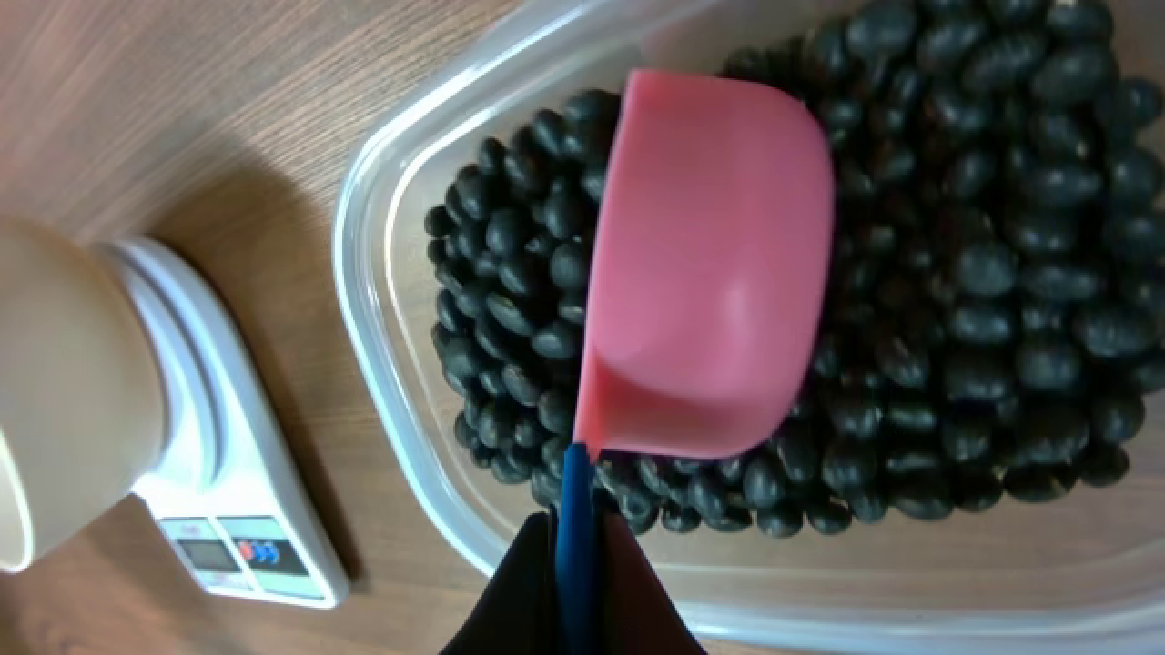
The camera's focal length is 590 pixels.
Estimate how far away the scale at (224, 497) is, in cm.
32.3
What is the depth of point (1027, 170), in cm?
9.1
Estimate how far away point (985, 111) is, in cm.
9.2
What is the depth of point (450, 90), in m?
0.111
